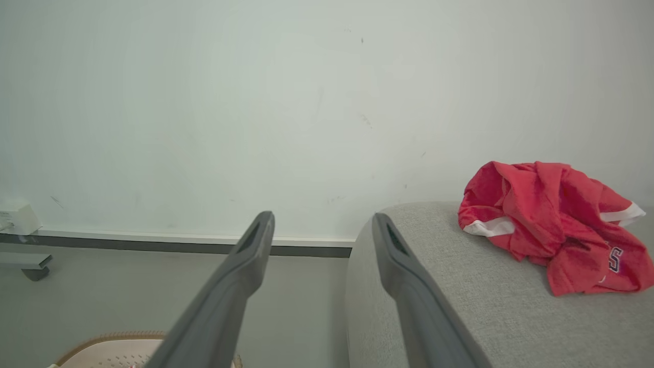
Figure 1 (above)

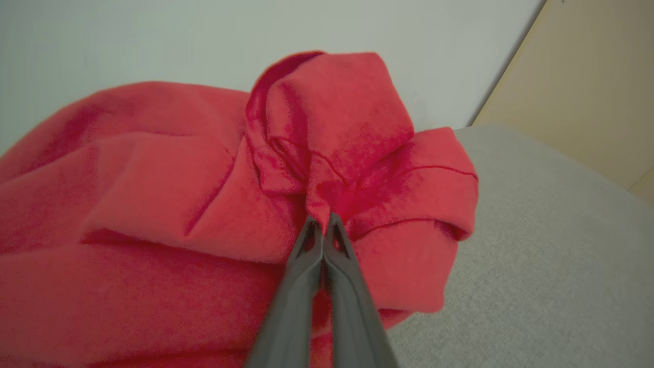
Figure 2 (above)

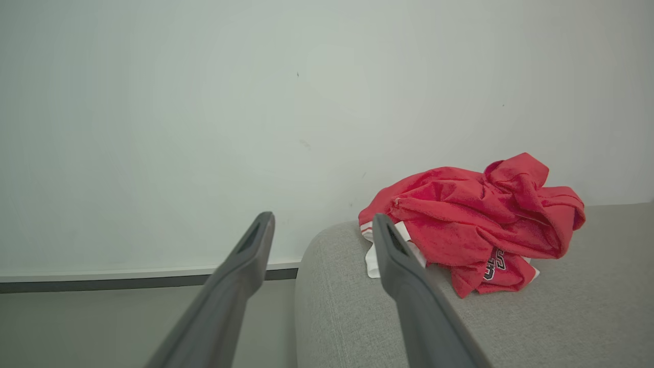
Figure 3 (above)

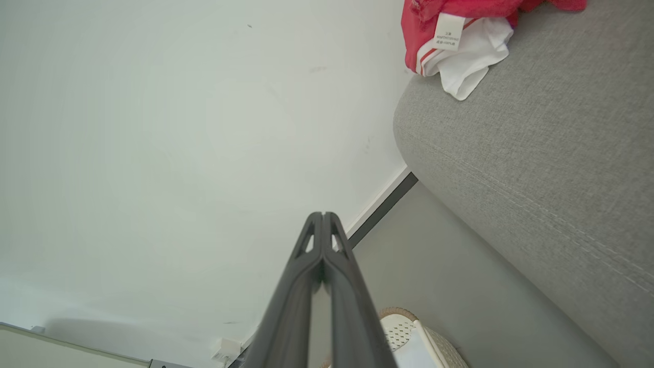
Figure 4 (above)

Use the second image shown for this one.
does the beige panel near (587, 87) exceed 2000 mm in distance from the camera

no

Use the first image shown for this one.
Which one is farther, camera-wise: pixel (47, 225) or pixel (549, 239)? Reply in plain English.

Pixel (47, 225) is the more distant one.

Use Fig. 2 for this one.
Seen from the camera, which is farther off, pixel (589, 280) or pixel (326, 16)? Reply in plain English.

My answer is pixel (326, 16).

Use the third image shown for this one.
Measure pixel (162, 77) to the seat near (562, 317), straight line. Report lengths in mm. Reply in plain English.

It's about 778 mm.

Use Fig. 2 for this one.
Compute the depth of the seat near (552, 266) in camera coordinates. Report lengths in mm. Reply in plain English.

It's 234 mm away.

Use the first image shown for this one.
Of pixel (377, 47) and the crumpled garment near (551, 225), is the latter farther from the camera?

no

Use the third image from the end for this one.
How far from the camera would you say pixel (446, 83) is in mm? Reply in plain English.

It's 686 mm away.

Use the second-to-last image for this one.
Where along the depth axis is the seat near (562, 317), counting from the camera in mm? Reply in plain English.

About 253 mm.

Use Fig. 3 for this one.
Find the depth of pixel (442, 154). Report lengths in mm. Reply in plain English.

About 699 mm.

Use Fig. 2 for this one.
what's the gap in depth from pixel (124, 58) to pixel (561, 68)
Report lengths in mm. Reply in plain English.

Roughly 400 mm.

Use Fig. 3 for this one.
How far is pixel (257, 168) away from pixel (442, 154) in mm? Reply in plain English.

Straight line: 510 mm.

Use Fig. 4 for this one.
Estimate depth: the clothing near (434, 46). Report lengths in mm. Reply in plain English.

Around 250 mm.

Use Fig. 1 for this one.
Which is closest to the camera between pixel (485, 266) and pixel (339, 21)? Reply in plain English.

Going with pixel (485, 266).

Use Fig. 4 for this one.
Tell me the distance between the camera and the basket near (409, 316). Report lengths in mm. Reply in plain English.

421 mm or so.

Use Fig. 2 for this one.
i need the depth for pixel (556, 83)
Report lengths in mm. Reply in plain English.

Estimated at 727 mm.

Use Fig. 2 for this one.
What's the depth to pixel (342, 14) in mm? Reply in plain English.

Roughly 423 mm.

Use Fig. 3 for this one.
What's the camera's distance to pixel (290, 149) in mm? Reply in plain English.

Somewhere near 638 mm.

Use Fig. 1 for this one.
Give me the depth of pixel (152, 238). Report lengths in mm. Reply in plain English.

Maybe 767 mm.

